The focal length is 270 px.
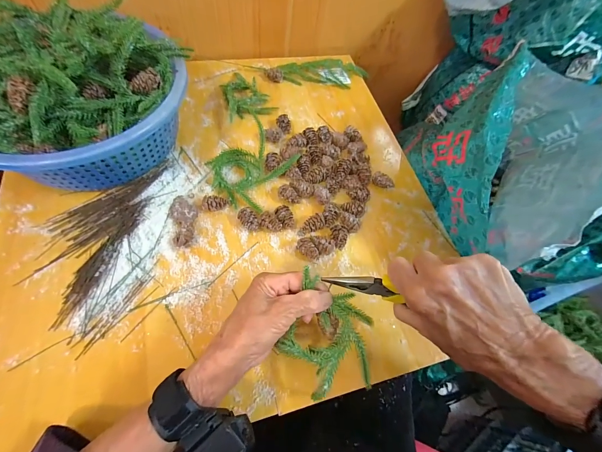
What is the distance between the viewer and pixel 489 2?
0.461 metres

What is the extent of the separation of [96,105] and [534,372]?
0.469m

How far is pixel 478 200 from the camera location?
0.990 ft

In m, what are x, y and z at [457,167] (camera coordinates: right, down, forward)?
(0.184, -0.069, 0.323)

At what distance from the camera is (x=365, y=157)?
440 millimetres

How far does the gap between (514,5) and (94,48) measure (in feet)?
2.205

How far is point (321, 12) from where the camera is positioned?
1.750 feet

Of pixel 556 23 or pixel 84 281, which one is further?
pixel 556 23

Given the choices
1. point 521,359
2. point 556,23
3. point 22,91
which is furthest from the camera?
point 556,23

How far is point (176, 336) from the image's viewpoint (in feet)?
1.008

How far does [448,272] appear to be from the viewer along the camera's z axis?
0.210m

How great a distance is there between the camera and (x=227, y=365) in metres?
0.230

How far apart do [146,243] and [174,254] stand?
1.51 inches

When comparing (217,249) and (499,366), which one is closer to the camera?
(499,366)

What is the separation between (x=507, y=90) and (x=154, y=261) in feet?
1.541

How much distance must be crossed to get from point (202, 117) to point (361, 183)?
0.290 m

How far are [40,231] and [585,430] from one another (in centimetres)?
54.3

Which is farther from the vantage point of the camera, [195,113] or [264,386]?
[195,113]

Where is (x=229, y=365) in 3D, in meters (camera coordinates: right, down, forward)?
(-0.060, 0.117, 0.230)

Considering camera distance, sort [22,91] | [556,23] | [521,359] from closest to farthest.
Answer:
[521,359]
[22,91]
[556,23]

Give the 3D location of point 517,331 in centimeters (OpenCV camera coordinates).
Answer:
(15.2, 7.4, 19.3)

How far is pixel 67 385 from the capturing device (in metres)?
0.276

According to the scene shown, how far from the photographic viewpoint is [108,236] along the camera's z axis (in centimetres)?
34.5
